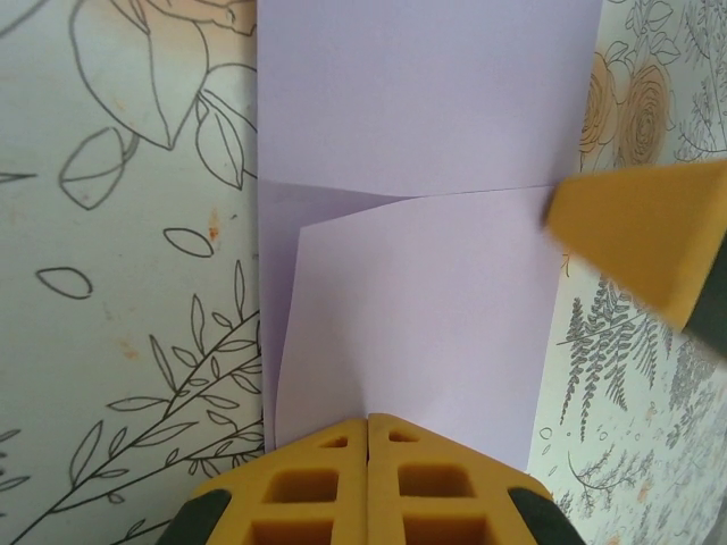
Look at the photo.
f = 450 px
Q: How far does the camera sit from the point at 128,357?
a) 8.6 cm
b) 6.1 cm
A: b)
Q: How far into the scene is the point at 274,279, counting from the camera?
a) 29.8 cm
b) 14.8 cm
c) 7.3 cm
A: c)
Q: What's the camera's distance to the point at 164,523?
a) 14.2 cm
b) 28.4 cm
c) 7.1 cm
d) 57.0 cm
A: c)
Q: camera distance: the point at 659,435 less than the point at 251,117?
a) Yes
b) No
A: b)
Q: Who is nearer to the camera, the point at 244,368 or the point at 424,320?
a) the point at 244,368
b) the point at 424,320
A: a)
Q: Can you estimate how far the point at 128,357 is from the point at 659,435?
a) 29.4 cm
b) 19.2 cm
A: a)
